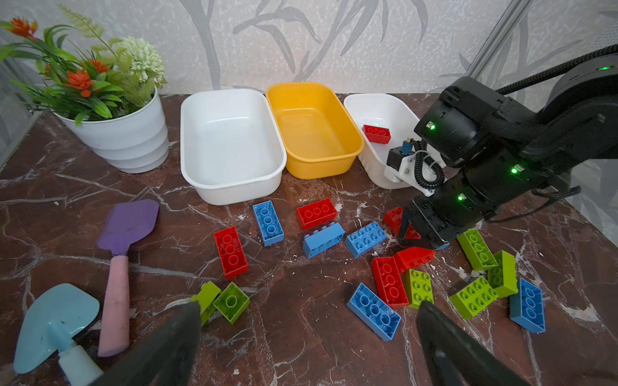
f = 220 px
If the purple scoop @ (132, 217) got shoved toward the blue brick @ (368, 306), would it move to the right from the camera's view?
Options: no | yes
yes
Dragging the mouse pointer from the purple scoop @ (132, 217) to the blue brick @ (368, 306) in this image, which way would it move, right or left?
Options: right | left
right
